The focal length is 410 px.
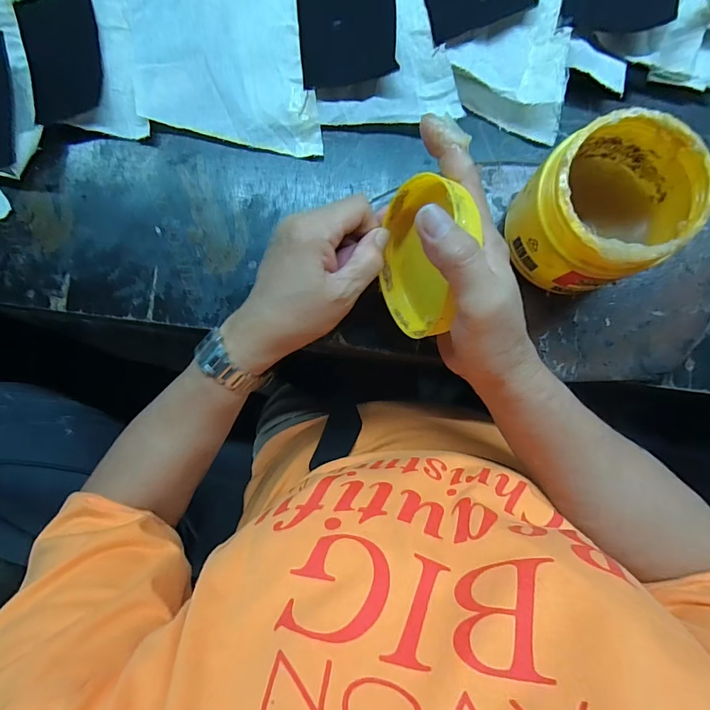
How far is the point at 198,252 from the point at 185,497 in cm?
21.2

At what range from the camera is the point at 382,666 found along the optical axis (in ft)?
0.55

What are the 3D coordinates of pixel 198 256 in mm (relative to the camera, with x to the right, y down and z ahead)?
(-142, -88, 361)

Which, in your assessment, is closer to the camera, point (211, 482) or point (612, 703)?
point (612, 703)

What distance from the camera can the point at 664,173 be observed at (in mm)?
284

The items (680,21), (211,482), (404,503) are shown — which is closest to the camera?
(404,503)

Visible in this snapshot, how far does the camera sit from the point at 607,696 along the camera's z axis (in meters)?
0.15

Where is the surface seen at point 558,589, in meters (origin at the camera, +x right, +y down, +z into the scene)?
(0.094, 0.110, 0.192)

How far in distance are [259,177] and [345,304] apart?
179 millimetres

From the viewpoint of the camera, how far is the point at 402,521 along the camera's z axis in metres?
0.23

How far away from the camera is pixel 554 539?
0.739 ft

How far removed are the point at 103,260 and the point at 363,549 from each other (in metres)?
0.34

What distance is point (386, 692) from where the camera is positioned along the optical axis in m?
0.16

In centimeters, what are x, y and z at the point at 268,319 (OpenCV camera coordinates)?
(-5.6, -2.2, 25.8)

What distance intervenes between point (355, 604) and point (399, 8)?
415 millimetres

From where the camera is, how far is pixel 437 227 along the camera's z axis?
0.684 ft

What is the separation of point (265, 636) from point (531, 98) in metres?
0.40

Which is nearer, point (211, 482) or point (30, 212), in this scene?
point (30, 212)

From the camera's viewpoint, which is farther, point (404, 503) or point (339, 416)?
point (339, 416)

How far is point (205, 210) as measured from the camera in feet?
1.19

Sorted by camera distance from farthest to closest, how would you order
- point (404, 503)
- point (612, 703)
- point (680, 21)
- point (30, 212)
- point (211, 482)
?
point (211, 482)
point (30, 212)
point (680, 21)
point (404, 503)
point (612, 703)

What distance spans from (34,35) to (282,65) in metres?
0.22

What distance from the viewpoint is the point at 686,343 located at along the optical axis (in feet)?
1.07
